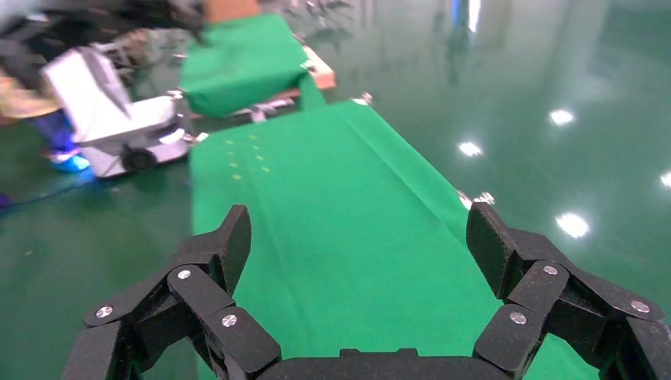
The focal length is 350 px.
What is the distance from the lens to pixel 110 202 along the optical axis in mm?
1731

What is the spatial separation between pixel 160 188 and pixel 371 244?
4.860 ft

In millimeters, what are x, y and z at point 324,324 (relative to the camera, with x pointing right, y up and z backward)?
(-22, -206, -546)

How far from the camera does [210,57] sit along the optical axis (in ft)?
5.281

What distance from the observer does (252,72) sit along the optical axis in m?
1.402

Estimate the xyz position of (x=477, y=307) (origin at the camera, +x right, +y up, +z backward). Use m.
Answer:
(0.215, -0.175, -0.528)

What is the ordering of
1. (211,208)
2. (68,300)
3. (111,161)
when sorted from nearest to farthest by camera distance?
1. (211,208)
2. (68,300)
3. (111,161)

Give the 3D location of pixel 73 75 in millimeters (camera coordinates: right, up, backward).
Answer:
(-1201, 537, -1551)

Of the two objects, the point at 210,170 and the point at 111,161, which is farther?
the point at 111,161

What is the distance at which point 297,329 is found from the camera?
545 millimetres

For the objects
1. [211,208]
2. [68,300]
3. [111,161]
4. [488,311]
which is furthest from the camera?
[111,161]

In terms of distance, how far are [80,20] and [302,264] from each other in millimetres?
478

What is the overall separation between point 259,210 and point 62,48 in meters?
0.530

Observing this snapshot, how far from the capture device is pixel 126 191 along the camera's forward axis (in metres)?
1.774

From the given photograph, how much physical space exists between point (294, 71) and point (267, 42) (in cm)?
40.0

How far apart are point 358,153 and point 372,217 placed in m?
0.226

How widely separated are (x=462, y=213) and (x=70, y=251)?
1.663 meters

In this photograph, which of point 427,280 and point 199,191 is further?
point 199,191

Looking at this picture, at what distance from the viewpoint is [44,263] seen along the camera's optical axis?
57.86 inches

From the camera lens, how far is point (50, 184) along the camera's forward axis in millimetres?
1929

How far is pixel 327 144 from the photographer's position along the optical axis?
0.925m

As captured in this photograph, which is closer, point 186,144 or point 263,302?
point 263,302

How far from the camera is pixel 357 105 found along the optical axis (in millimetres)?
1060
